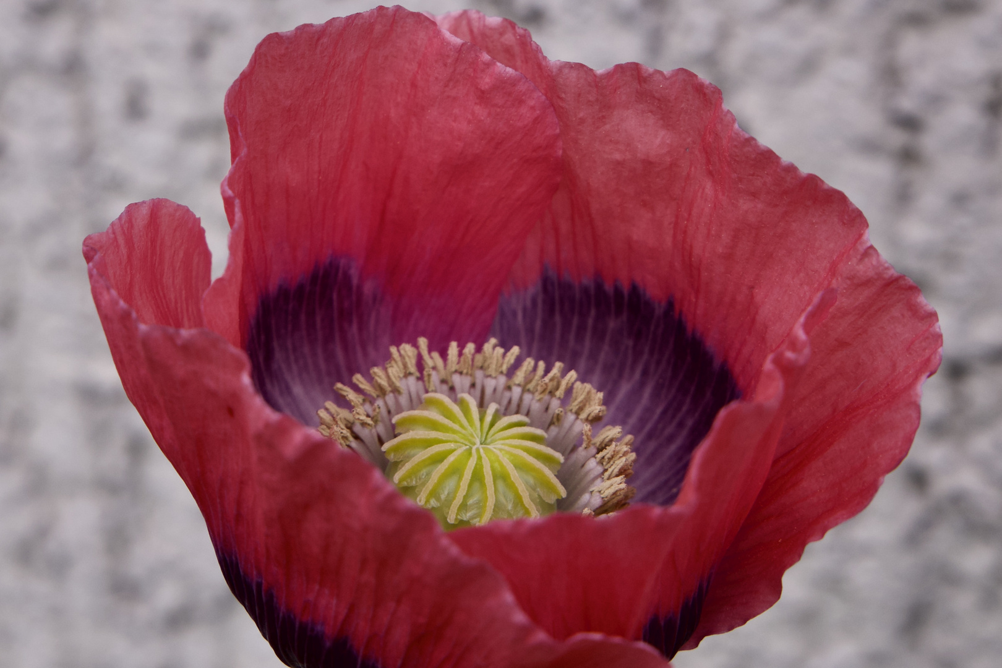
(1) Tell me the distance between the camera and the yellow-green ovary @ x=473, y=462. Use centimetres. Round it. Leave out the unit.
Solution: 17
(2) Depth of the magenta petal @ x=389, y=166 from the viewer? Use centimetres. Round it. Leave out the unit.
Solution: 16
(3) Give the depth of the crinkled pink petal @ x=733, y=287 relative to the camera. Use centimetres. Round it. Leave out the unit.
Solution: 15
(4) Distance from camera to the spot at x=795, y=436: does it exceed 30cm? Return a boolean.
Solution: False
